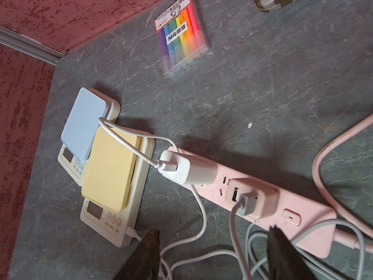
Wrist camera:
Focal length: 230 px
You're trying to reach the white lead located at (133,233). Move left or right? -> Left
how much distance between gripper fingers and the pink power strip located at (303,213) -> Approx. 16.6 cm
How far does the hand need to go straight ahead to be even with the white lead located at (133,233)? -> Approx. 17.6 cm
